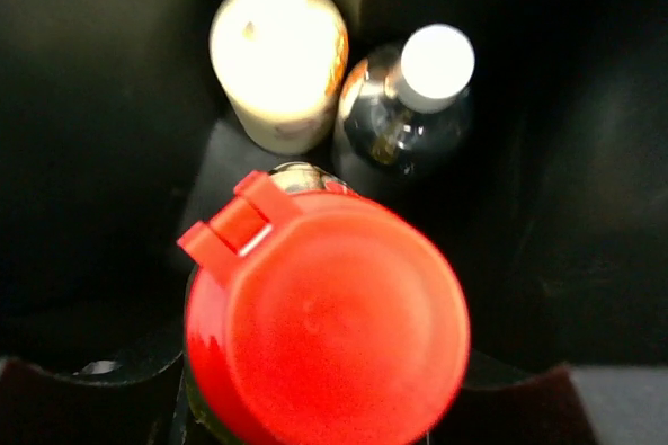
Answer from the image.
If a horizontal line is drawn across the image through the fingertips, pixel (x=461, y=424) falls below it.
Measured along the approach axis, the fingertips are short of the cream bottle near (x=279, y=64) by 5 in.
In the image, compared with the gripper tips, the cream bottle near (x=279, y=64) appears higher.
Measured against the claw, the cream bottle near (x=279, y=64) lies left.
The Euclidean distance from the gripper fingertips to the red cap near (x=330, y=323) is 4 in.
